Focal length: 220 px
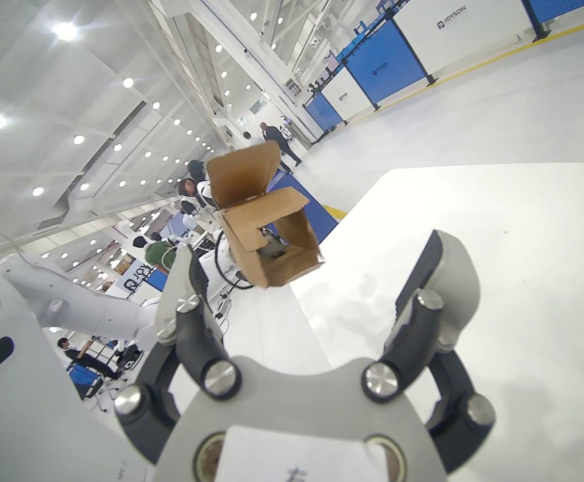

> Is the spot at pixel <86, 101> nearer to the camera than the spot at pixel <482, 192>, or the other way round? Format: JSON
{"result": "spot at pixel <482, 192>"}
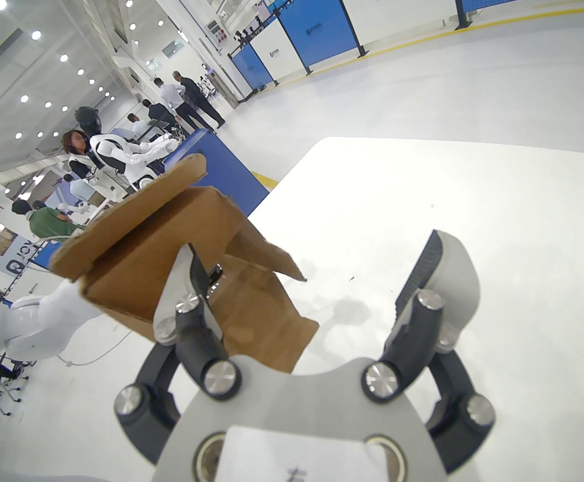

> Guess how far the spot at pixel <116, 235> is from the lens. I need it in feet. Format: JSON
{"result_ft": 0.3}
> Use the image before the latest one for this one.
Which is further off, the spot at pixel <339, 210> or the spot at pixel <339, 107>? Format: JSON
{"result": "spot at pixel <339, 107>"}
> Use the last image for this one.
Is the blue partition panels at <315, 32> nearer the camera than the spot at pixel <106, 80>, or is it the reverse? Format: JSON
{"result": "blue partition panels at <315, 32>"}
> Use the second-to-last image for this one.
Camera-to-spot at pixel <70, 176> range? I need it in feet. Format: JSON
{"result_ft": 14.1}
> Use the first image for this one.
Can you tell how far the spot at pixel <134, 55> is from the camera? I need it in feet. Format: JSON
{"result_ft": 12.8}
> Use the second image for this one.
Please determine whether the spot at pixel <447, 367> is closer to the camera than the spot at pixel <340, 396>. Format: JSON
{"result": false}
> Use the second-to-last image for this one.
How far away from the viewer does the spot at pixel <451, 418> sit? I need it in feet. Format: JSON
{"result_ft": 0.2}
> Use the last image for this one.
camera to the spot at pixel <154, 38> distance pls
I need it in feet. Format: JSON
{"result_ft": 16.2}
